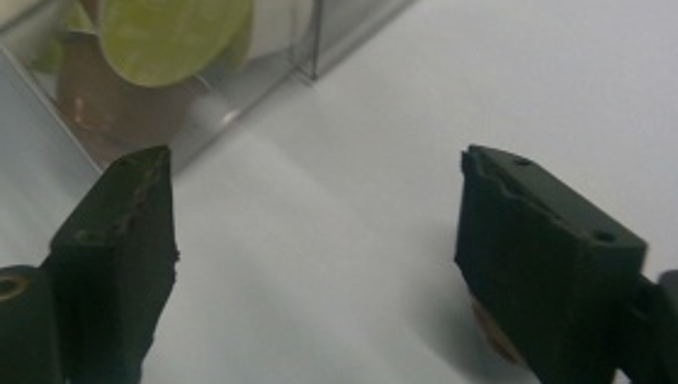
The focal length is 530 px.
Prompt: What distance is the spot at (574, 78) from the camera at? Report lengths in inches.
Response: The depth is 9.0 in.

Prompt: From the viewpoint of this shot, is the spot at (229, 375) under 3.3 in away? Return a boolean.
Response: false

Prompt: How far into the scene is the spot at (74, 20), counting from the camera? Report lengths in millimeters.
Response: I'd say 107 mm.

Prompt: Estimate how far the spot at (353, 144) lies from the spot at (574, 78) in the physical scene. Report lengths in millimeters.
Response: approx 99 mm

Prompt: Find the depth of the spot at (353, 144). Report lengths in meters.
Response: The camera is 0.204 m from the spot at (353, 144).

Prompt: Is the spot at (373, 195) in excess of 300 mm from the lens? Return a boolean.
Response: false

